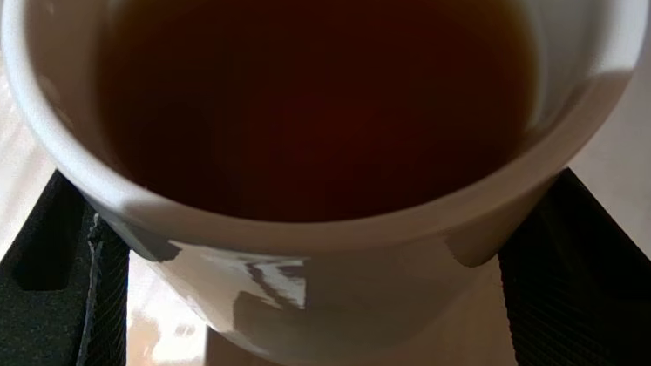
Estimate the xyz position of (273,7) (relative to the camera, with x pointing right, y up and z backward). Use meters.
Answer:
(-0.010, 0.032, -0.100)

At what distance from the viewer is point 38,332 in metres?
0.065

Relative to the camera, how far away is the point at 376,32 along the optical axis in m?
0.102

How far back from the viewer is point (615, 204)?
0.204 metres

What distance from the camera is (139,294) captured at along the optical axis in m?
0.185

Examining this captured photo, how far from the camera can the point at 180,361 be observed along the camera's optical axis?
0.179 meters

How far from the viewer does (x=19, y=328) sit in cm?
6.5

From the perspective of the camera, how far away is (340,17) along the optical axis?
0.102 m

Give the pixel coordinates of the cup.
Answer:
(322, 91)

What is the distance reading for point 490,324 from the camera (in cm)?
18.7

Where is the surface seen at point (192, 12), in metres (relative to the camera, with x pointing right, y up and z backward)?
(-0.024, 0.030, -0.096)
